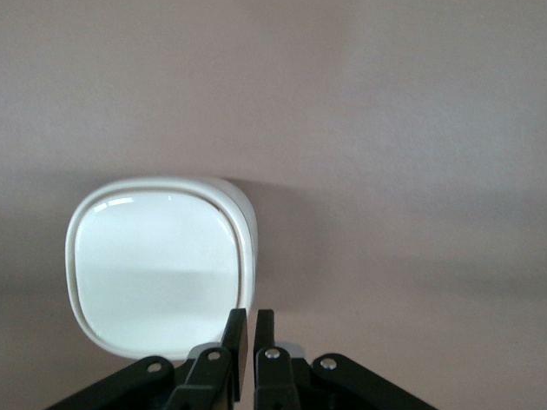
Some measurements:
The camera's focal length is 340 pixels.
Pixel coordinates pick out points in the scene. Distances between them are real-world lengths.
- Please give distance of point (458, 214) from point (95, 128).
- 38.9 cm
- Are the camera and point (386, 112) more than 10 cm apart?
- yep
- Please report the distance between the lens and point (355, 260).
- 36.0 cm
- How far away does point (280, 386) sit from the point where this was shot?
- 8.5 cm
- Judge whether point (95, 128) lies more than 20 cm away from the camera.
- yep
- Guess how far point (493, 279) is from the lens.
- 36.1 cm
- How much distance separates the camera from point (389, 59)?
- 32.8 cm
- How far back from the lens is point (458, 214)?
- 35.1 cm
